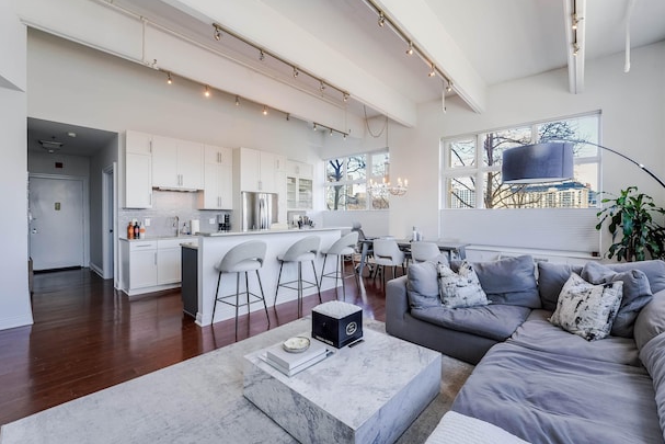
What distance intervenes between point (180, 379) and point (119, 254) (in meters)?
3.57

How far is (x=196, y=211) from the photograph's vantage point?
584 centimetres

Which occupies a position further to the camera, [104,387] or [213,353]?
[213,353]

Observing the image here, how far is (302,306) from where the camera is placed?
4.06m

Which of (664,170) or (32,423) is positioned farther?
(664,170)

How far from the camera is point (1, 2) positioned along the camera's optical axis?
2.86m

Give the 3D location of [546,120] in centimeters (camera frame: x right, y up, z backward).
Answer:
(343, 163, -490)

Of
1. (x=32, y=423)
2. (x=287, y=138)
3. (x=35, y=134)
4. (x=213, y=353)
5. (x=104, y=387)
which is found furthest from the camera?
(x=287, y=138)

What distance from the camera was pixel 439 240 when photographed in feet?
17.4

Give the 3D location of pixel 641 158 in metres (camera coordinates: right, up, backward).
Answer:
(4.21, 0.87, -4.16)

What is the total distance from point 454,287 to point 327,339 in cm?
135

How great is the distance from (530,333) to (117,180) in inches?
227

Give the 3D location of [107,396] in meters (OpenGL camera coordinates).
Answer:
(-1.53, -1.18, -2.06)

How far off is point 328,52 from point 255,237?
107 inches

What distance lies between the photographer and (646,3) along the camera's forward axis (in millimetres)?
3314

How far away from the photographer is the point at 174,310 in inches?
154

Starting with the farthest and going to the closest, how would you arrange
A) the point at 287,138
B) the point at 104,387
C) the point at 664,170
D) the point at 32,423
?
the point at 287,138
the point at 664,170
the point at 104,387
the point at 32,423

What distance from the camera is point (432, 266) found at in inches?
116

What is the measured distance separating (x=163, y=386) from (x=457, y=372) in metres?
2.19

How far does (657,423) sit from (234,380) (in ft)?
7.55

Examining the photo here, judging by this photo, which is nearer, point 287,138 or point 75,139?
point 75,139

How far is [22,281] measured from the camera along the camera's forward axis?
3275 mm

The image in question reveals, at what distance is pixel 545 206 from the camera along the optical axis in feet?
16.3
